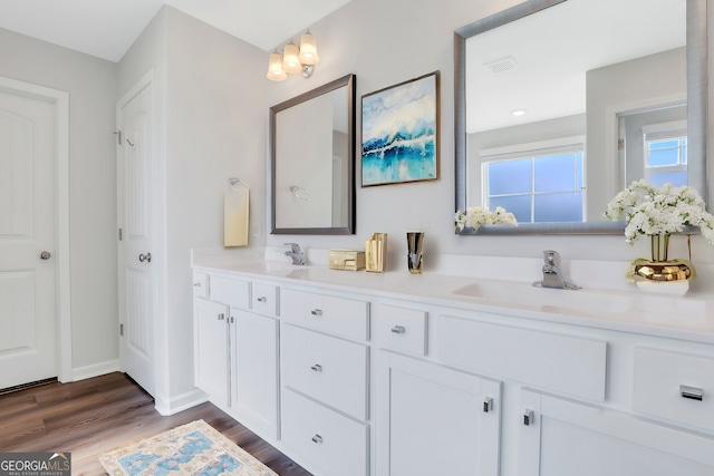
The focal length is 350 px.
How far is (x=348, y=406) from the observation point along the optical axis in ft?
4.41

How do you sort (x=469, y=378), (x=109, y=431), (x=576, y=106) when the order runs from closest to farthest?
1. (x=469, y=378)
2. (x=576, y=106)
3. (x=109, y=431)

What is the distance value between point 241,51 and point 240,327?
1848mm

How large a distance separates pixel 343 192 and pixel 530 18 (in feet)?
3.83

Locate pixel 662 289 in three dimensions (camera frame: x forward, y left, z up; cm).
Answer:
(108, -93, -16)

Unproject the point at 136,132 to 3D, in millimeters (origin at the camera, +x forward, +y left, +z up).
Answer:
(2420, 1503, 723)

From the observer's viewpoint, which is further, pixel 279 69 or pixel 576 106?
pixel 279 69

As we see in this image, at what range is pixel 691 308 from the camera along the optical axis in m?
1.01

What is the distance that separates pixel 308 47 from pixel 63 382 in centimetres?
285

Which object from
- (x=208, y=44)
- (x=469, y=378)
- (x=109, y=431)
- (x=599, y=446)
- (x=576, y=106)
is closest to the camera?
(x=599, y=446)

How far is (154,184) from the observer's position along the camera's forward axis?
216cm

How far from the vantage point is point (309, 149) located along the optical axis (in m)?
2.24

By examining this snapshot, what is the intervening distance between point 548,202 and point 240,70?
212 cm

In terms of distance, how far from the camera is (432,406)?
112 centimetres

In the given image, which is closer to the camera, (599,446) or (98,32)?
(599,446)

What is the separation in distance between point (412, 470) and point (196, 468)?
40.7 inches

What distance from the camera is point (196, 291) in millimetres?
2170

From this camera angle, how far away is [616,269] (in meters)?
1.23

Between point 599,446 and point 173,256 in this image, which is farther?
point 173,256

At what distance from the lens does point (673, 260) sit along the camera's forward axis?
1.11 m

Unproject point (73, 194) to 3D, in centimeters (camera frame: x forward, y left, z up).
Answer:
(257, 206, 32)

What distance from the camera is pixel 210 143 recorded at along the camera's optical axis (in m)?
2.28

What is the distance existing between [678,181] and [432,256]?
0.91 m
